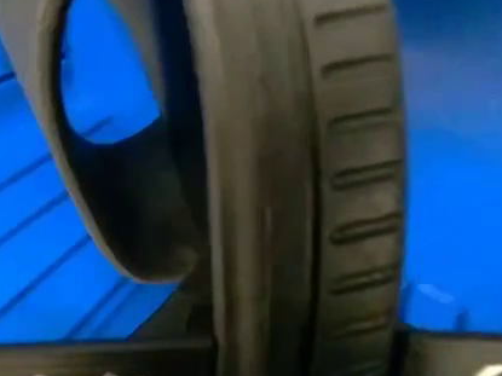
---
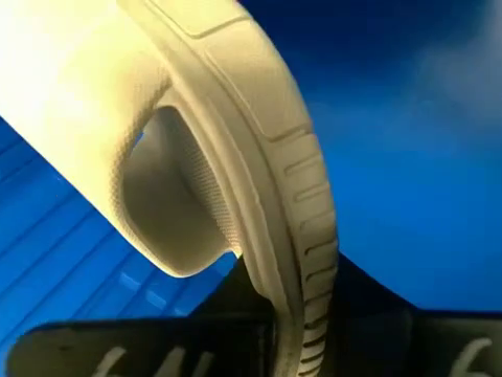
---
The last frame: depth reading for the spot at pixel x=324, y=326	7.0 cm
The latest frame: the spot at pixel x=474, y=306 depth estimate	20.3 cm
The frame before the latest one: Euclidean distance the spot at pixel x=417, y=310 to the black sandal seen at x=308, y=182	21.1 cm
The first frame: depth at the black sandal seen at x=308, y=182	5.5 cm
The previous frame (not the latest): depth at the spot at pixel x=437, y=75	17.3 cm
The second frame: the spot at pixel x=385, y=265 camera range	22.1 cm
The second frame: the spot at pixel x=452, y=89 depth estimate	13.4 cm
